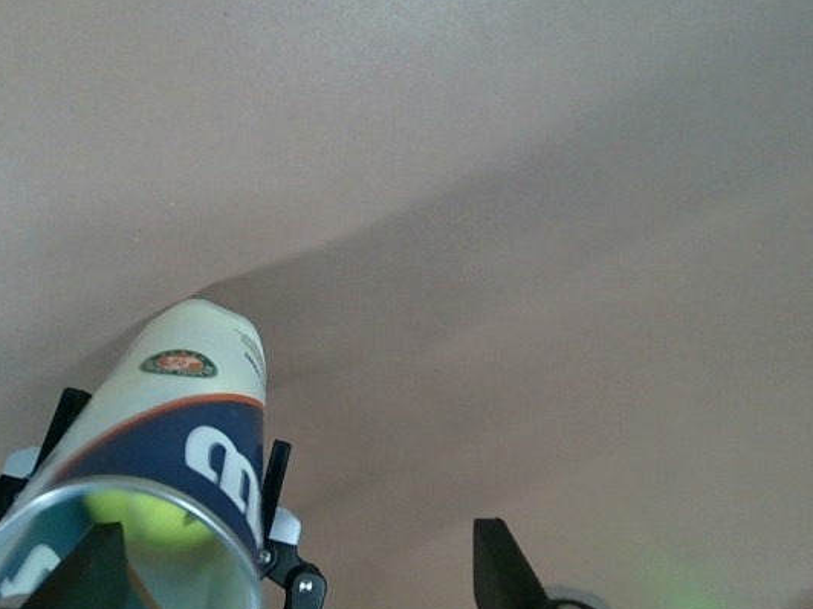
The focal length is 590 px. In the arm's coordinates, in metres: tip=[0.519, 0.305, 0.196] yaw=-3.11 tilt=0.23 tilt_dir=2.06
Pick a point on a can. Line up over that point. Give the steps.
Can: at (164, 443)
Where the gripper would land: (283, 313)
Error right in the picture ≈ -0.037 m
Error up in the picture ≈ 0.019 m, after correcting for the viewing angle (in raw pixels, the point is below the landing spot)
Picture right, in the arm's axes = (cos(yaw), sin(yaw)) = (cos(-3.11), sin(-3.11)) = (-1.000, -0.032)
Picture up, in the arm's axes = (-sin(yaw), cos(yaw)) = (0.032, -1.000)
Move = error right × picture right + error up × picture up = -0.037 × (-1.000, -0.032) + 0.019 × (0.032, -1.000) = (0.038, -0.018) m
Goal = tip + move = (0.519, 0.305) + (0.038, -0.018) = (0.557, 0.287) m
Distance to move = √(0.038² + (-0.018)²) = 0.042 m
Lined up before moving (within 0.02 m)? 0.042 ≥ 0.02, so no
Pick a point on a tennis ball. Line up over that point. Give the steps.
Tennis ball: at (155, 522)
Where the gripper would land: (283, 313)
Error right in the picture ≈ -0.043 m
Error up in the picture ≈ -0.009 m
Picture right, in the arm's axes = (cos(yaw), sin(yaw)) = (cos(-3.11), sin(-3.11)) = (-1.000, -0.032)
Picture up, in the arm's axes = (-sin(yaw), cos(yaw)) = (0.032, -1.000)
Move = error right × picture right + error up × picture up = -0.043 × (-1.000, -0.032) + (-0.009) × (0.032, -1.000) = (0.043, 0.010) m
Goal = tip + move = (0.519, 0.305) + (0.043, 0.010) = (0.562, 0.315) m
Distance to move = √(0.043² + 0.010²) = 0.044 m
Lined up before moving (within 0.02 m)? 0.044 ≥ 0.02, so no
